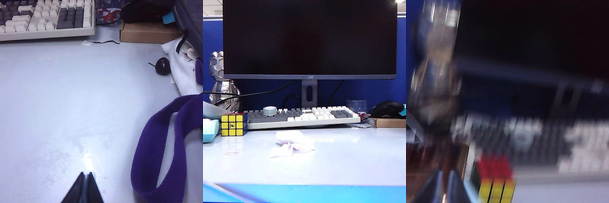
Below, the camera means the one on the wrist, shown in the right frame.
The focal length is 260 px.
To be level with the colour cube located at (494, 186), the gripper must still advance 18.5 centimeters.
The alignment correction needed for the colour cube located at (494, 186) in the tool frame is 4.3 centimeters right and 26.1 centimeters down.
